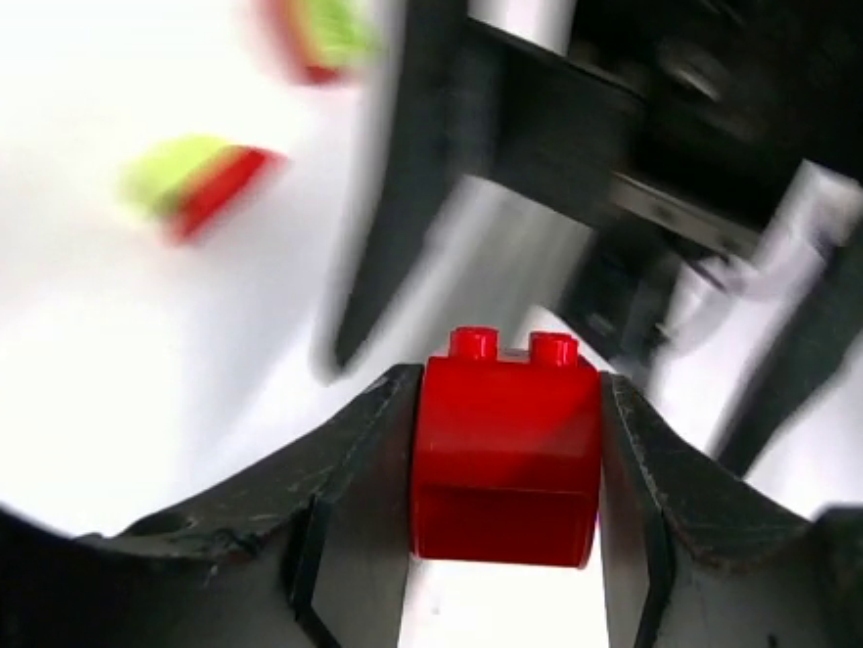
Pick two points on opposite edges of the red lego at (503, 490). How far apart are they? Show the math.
Physical size ~ 3.6 cm
Opposite edges: (500, 562), (511, 358)
Size in pixels = sqrt((511 - 500)**2 + (562 - 358)**2) = 204 px
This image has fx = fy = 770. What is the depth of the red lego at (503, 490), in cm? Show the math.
Distance = focal length * physical size / size in pixels = 770 * 3.6 / 204 = 13.6 cm
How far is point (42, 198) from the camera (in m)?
0.360
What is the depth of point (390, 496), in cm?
11.3
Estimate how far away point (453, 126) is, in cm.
18.5
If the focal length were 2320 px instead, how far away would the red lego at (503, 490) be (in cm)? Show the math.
Distance = focal length * physical size / size in pixels = 2320 * 3.6 / 204 = 40.9 cm
